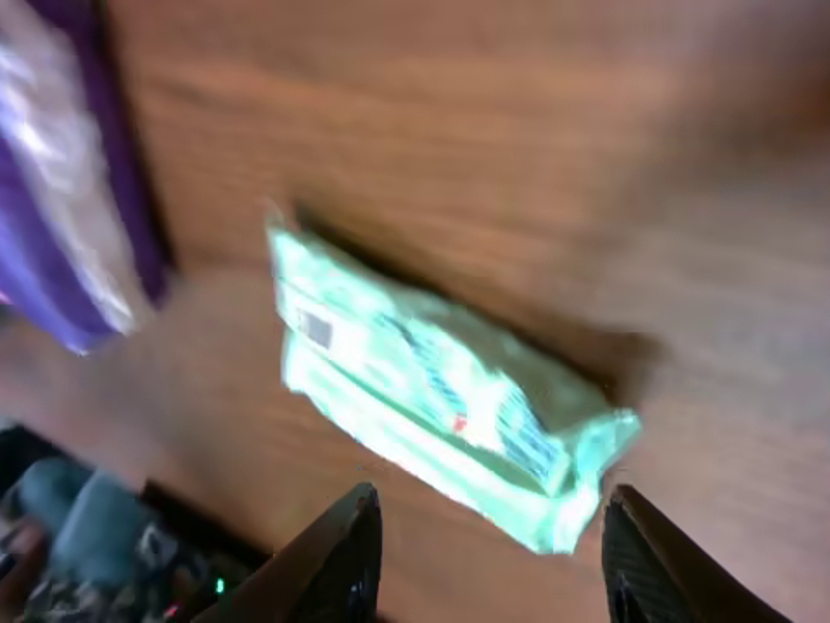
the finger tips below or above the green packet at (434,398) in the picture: Below.
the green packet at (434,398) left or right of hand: Left.
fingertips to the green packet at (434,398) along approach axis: 6.4 centimeters.
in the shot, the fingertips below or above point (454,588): Above.
